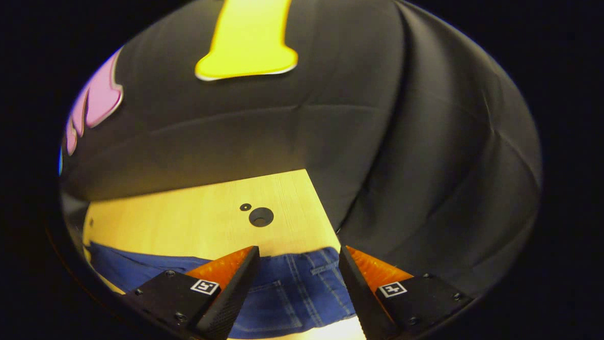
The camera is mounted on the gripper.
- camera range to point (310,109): 0.297 meters
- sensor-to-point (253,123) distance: 0.283 meters
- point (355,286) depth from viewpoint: 0.078 meters
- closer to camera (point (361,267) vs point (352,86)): point (361,267)
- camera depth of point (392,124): 0.392 meters
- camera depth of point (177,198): 0.338 meters
